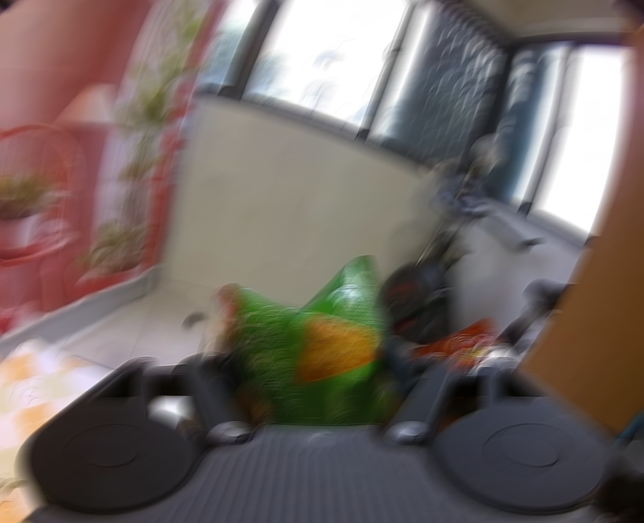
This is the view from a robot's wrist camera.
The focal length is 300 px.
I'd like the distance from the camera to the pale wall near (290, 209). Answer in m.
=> About 1.38 meters.
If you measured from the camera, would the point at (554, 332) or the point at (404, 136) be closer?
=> The point at (554, 332).
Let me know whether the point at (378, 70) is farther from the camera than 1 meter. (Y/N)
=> Y.
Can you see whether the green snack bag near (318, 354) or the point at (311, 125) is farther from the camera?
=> The point at (311, 125).
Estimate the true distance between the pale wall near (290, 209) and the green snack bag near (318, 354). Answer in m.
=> About 1.31 meters.
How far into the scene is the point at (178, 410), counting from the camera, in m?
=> About 0.34 meters.
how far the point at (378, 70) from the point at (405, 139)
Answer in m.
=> About 0.43 meters.
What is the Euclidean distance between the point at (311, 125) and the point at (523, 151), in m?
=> About 1.14 meters.
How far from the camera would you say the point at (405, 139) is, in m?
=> About 1.51 meters.
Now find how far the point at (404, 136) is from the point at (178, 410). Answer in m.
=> About 1.62 meters.
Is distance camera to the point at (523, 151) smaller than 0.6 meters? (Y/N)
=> N.
